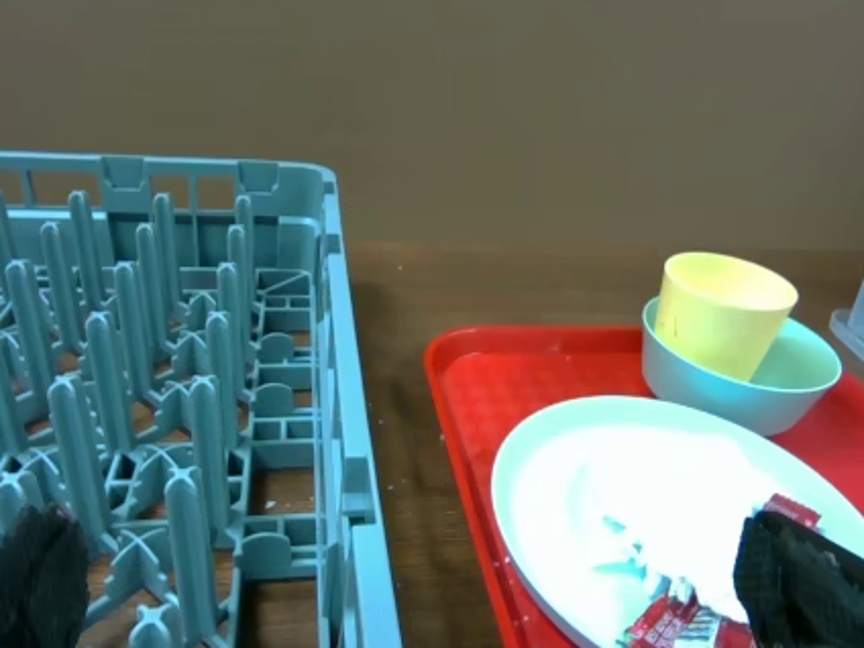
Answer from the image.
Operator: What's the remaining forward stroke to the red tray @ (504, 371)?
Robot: 31.7cm
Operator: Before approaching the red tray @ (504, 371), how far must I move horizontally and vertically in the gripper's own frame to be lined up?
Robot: 6.2cm to the right and 16.0cm down
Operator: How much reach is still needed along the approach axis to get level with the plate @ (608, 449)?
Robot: 23.5cm
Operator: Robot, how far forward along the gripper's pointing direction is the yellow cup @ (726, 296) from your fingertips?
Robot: 30.0cm
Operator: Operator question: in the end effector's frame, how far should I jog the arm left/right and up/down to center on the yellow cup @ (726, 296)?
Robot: 19.3cm to the right and 9.6cm down
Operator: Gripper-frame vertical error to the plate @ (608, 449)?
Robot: 16.2cm down
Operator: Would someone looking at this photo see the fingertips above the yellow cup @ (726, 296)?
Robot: no
